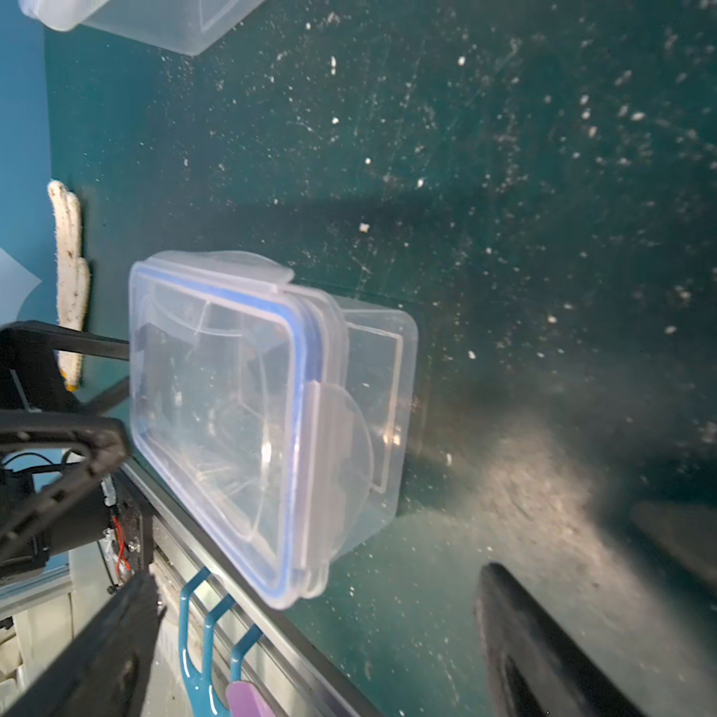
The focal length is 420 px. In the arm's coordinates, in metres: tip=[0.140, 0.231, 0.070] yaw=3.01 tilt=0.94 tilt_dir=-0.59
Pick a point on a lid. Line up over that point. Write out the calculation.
Lid: at (249, 334)
Spot straight below the gripper: (461, 517)
Error right in the picture: about -0.040 m
Error up in the picture: about 0.053 m
Picture right, in the arm's axes = (cos(yaw), sin(yaw)) = (cos(3.01), sin(3.01)) = (-0.991, 0.131)
Picture up, in the arm's axes = (-sin(yaw), cos(yaw)) = (-0.131, -0.991)
Move = error right * picture right + error up * picture up = -0.040 * (-0.991, 0.131) + 0.053 * (-0.131, -0.991) = (0.033, -0.058) m
Target = tip + move = (0.140, 0.231) + (0.033, -0.058) = (0.173, 0.173) m
Length of the move = sqrt(0.033^2 + (-0.058)^2) = 0.067 m
Lined up before the move (within 0.02 m)? 0.067 >= 0.02, so no
